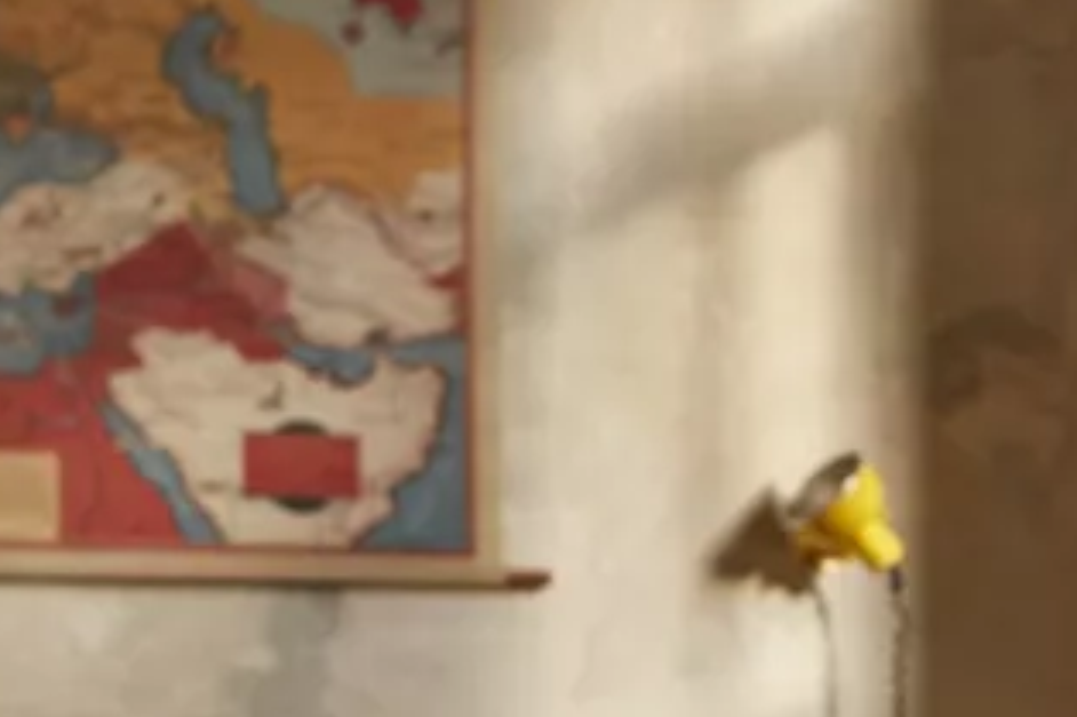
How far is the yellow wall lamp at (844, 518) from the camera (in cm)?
605.1
